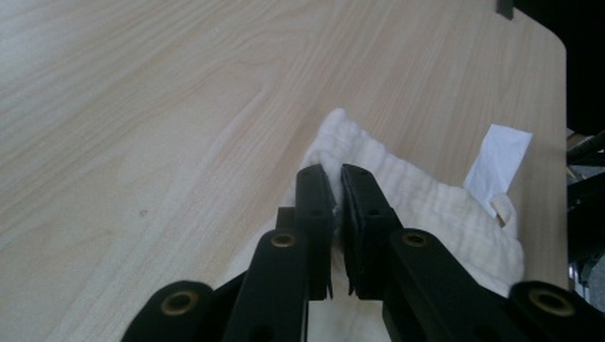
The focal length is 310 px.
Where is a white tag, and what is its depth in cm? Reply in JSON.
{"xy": [501, 160], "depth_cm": 22.3}
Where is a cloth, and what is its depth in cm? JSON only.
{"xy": [430, 207], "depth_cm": 17.7}
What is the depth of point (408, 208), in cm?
17.4
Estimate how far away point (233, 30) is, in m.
0.207
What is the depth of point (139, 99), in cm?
16.4
